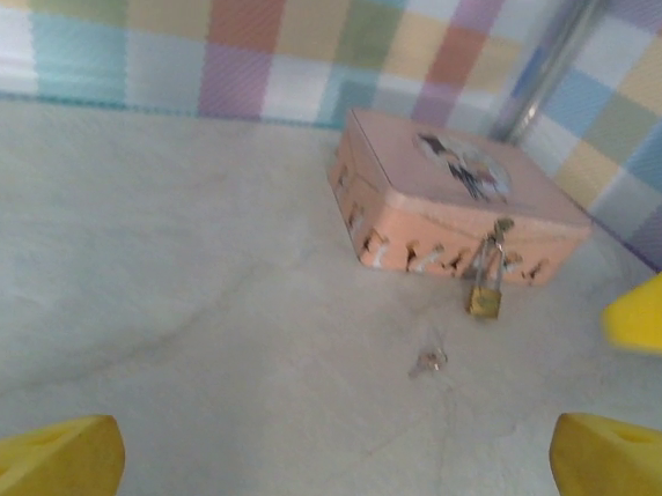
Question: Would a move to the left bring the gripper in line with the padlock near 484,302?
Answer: No

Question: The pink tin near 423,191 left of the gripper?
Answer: No

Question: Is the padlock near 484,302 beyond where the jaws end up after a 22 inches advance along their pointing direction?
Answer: No

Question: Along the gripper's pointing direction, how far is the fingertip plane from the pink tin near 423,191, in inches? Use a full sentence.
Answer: The forward distance from the fingertips along the gripper's pointing direction to the pink tin near 423,191 is 12.7 inches.

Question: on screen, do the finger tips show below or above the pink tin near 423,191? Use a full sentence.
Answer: In the frame, the finger tips are below the pink tin near 423,191.

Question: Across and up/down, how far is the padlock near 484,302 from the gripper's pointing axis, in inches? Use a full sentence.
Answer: The gripper should go 5.6 inches to the right and 5.7 inches down.

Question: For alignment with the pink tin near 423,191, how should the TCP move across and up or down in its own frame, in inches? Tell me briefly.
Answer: You'd move 3.1 inches to the right and 1.7 inches down.

